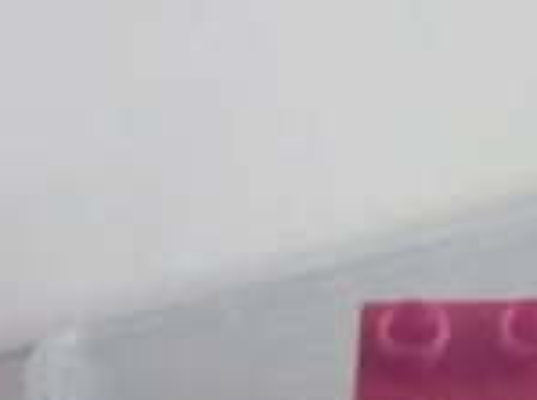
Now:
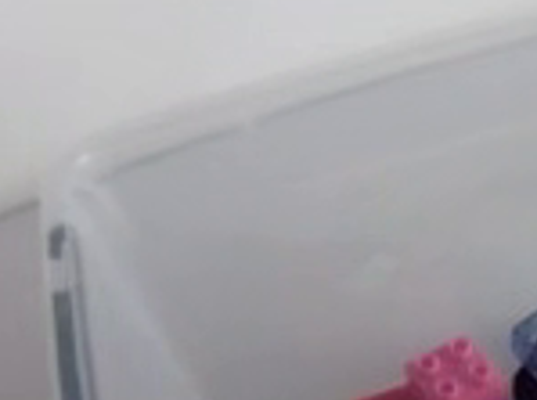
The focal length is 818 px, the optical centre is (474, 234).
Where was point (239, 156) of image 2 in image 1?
[225, 344]
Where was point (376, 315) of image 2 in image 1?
out of view
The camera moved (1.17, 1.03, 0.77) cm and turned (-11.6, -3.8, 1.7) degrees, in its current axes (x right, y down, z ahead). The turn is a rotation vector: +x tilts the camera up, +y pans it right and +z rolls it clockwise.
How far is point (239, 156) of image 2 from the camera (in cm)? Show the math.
Same point in image 1: (225, 344)
Lens distortion: too large to triangulate
Estimated depth ≈ 25.1 cm
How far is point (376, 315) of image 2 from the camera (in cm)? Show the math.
Same point in image 1: out of view, so can't triangulate
Estimated depth ≈ 31.9 cm
